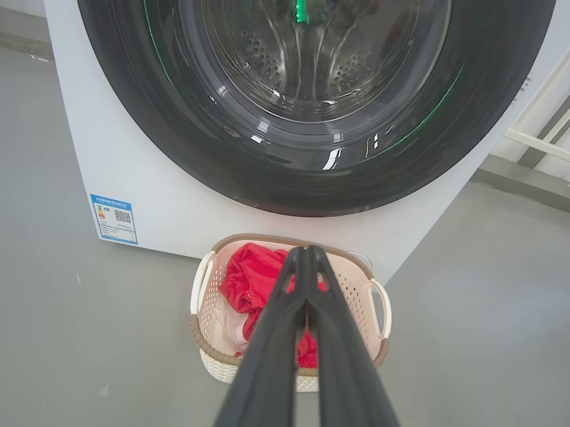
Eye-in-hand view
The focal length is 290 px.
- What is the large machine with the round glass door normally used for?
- It is normally used for washing clothes.
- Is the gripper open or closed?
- It looks closed.
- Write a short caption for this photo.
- A dark gripper reaches over a basket of red cloth in front of a white front-loading machine.
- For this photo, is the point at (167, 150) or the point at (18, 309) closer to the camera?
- the point at (167, 150)
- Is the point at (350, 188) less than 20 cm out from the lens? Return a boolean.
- false
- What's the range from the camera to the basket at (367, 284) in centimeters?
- roughly 49.8 cm
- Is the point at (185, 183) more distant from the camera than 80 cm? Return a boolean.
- false
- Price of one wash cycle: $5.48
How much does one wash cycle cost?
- $5.48
